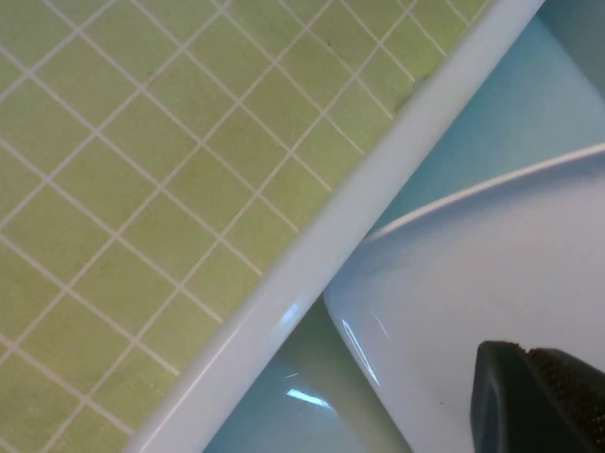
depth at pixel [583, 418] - 0.09 metres
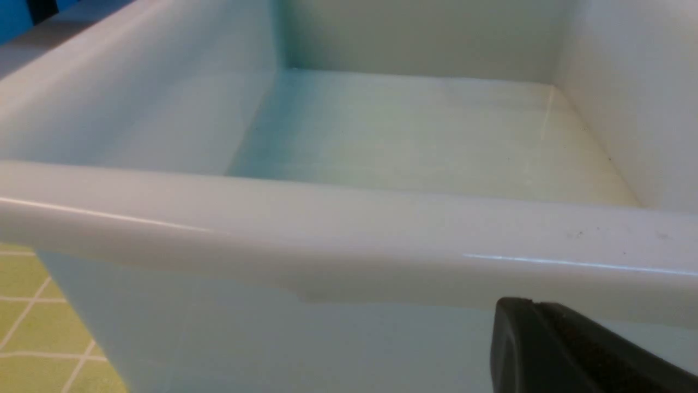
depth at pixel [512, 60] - 0.54 metres
